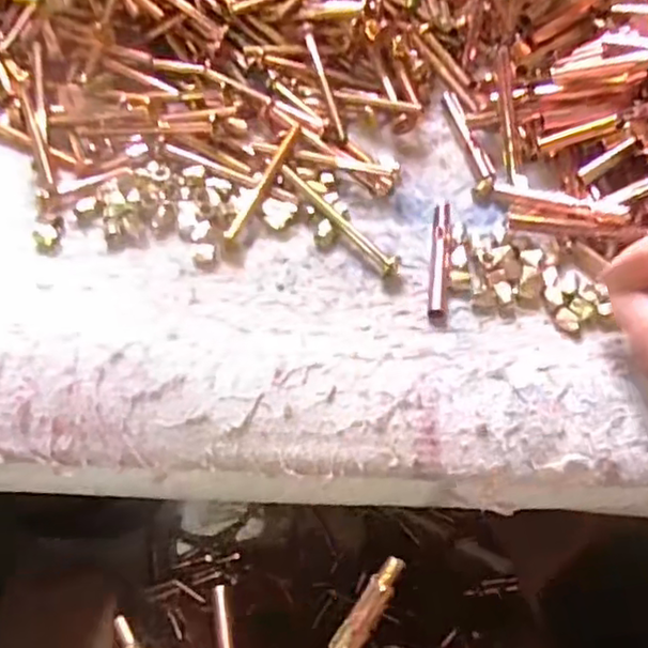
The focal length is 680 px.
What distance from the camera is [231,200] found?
0.305m

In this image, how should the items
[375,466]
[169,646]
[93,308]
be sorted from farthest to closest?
[169,646] > [93,308] > [375,466]

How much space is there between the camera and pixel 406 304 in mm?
282

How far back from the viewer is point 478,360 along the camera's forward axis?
262mm

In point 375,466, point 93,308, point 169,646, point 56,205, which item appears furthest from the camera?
point 169,646

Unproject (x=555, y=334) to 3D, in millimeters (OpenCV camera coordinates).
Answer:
(94, 4, 279)

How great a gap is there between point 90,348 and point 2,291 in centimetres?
5.0

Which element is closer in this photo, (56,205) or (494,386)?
(494,386)

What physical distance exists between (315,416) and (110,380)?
0.249 feet

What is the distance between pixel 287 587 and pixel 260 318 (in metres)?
0.481

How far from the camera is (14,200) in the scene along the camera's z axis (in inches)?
12.00

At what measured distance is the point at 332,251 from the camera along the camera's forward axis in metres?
0.297

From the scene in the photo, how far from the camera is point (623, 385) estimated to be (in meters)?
0.259

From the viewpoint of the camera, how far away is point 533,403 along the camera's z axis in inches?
9.98

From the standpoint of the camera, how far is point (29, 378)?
24.9 centimetres

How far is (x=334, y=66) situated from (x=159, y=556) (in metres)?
0.530

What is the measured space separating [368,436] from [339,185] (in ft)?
0.412

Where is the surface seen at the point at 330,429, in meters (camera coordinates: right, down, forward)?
(0.003, 0.038, 0.247)

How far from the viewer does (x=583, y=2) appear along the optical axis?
328 millimetres

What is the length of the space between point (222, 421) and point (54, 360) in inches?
2.63

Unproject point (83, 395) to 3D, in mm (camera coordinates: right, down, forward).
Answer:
(-87, 26, 248)

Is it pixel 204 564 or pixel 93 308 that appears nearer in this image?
pixel 93 308
